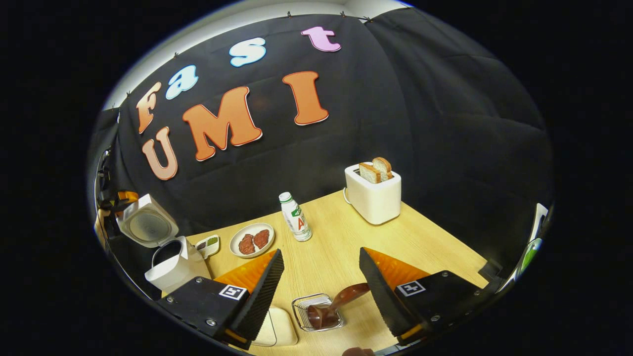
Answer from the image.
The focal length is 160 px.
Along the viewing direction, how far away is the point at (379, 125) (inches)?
27.5
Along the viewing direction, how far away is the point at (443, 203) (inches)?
26.3
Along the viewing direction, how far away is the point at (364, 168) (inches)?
17.2
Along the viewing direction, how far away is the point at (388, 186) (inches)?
14.7
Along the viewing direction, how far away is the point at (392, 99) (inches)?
25.8
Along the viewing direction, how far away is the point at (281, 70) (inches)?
20.7
